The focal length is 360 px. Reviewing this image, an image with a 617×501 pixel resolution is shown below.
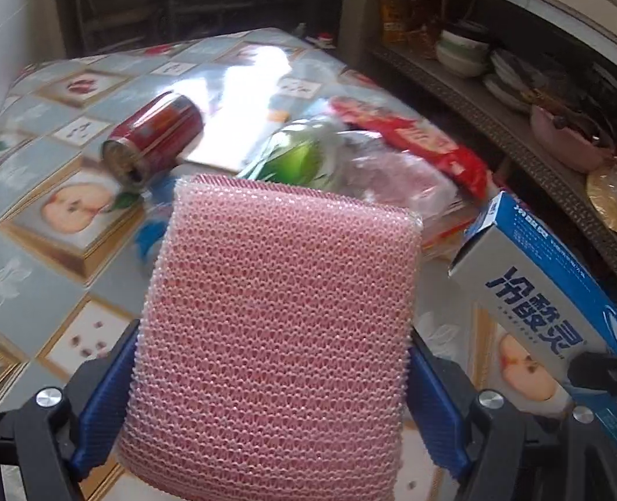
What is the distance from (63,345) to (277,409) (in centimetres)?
19.6

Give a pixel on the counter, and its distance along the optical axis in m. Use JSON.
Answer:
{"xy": [44, 263], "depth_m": 0.230}

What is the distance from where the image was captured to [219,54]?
0.53m

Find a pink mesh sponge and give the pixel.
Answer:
(277, 356)

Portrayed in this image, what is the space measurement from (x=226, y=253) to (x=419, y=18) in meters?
1.25

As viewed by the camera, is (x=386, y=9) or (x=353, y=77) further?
(x=386, y=9)

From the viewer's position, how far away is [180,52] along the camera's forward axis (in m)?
0.53

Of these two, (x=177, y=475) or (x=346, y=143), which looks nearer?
(x=177, y=475)

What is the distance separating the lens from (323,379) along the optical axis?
8.6cm

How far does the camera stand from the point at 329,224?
0.334ft

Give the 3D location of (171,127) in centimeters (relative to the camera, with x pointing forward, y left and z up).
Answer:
(28.2, 11.8, 10.8)

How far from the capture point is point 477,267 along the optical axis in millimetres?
140

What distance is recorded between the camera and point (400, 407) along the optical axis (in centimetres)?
8.7

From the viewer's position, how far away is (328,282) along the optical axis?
0.312 ft

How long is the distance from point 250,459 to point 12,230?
12.05 inches

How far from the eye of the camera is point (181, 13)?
44.54 inches

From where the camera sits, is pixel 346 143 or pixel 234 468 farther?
pixel 346 143

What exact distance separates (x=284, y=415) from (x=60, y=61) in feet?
2.32

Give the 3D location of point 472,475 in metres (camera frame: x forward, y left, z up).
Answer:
(0.055, -0.034, -0.044)
